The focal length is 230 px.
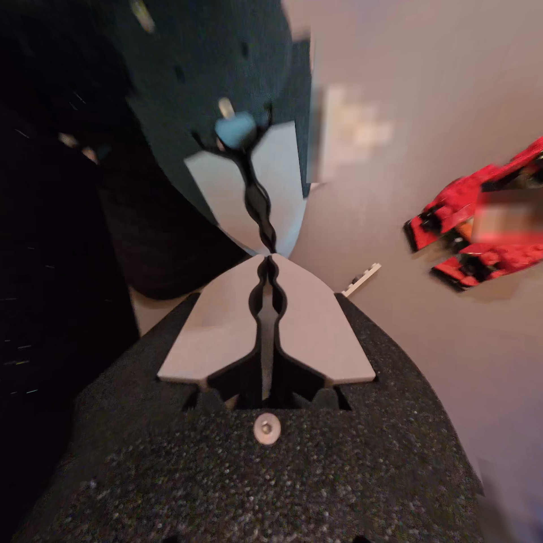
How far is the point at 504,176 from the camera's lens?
17.4 centimetres

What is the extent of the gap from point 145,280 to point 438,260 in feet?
0.754

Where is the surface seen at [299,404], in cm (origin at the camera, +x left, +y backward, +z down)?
(-1.9, -15.8, 9.2)

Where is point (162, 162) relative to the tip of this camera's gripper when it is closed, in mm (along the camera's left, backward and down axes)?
(58, 19, -50)

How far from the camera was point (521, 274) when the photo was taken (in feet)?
0.520

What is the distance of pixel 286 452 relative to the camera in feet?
0.152

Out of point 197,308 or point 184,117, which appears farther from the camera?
point 184,117

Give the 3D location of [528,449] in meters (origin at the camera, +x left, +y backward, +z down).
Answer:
(-0.148, -0.131, 0.103)

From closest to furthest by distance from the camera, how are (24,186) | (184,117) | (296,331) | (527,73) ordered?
(296,331) < (184,117) < (24,186) < (527,73)

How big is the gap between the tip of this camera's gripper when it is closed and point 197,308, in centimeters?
6.7

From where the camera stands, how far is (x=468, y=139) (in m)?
0.195

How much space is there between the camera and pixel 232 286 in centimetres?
9.9

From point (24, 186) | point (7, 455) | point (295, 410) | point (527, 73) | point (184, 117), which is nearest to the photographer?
point (295, 410)

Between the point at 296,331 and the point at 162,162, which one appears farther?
the point at 162,162

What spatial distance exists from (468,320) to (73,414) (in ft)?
0.945

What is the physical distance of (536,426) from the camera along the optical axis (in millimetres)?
133

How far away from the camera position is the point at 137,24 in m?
0.092

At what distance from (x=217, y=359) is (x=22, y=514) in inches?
8.26

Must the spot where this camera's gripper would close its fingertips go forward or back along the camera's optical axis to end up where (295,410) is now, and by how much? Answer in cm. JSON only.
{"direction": "back", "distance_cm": 9.1}

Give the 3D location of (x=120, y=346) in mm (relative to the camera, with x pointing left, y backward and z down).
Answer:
(129, -193, 63)

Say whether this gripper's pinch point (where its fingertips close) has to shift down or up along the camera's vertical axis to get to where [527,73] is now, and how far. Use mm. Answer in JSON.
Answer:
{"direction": "up", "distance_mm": 168}

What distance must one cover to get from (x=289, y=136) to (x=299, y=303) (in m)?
0.091

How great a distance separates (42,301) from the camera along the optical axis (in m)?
0.153

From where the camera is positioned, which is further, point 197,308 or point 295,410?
point 197,308

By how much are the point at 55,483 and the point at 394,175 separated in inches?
9.72

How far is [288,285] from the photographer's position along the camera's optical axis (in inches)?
4.08
